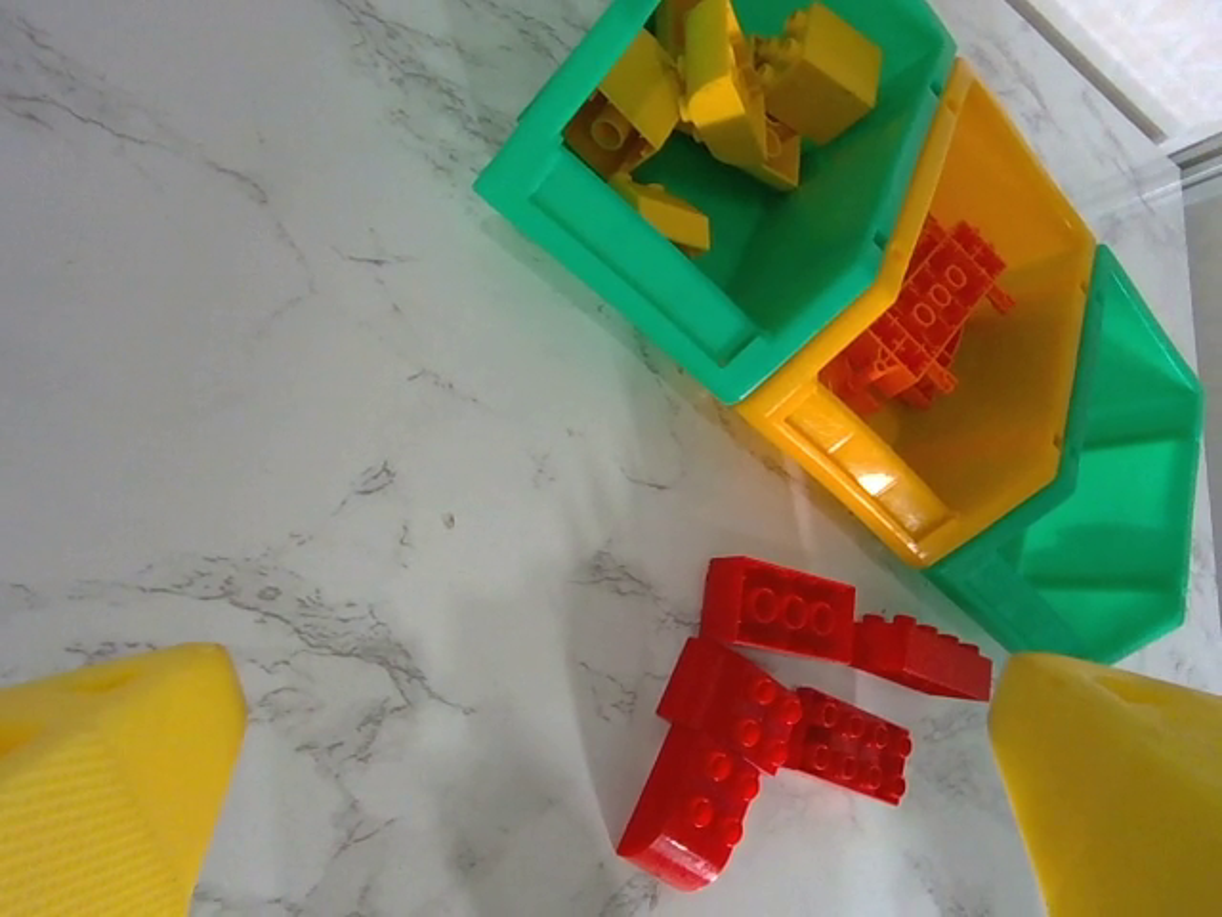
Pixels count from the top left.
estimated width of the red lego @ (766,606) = 3.1 centimetres
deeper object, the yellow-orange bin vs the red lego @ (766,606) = The yellow-orange bin
